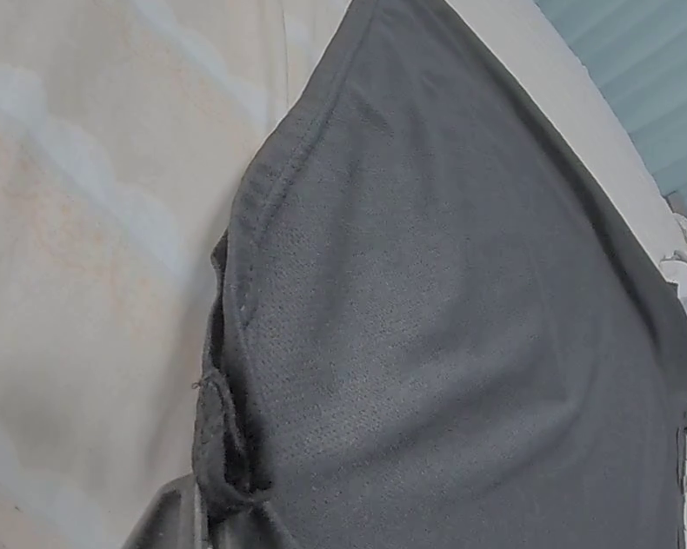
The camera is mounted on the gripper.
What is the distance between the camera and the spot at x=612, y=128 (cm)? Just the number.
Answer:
102.7
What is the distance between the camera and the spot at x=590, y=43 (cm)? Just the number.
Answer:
140.9
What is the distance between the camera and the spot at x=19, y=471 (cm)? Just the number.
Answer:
8.5
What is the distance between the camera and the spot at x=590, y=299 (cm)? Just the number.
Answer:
34.4
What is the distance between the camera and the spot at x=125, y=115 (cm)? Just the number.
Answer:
12.5
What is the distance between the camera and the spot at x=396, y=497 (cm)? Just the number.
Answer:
14.8
